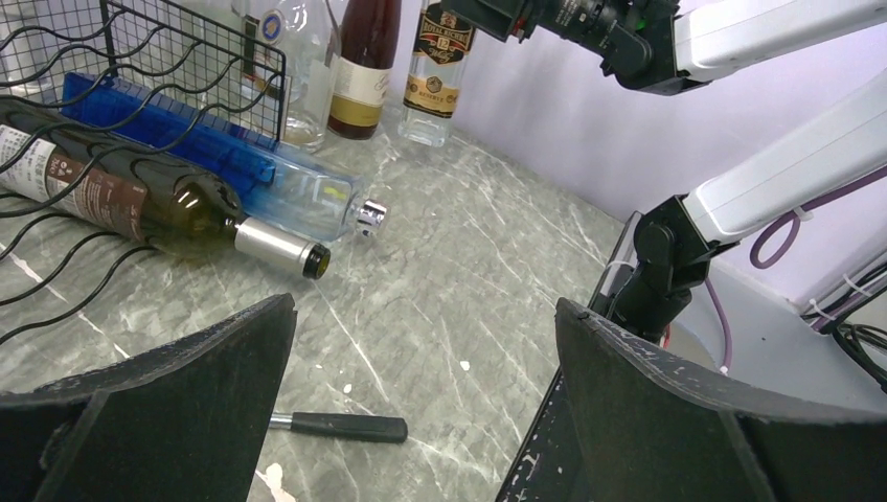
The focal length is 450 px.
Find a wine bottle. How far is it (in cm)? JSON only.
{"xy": [145, 196], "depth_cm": 32.7}
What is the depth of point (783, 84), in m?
0.59
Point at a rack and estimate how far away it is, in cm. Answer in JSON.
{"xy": [142, 41], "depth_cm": 45.2}
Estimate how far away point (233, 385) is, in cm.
10.6
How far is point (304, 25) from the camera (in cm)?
47.0
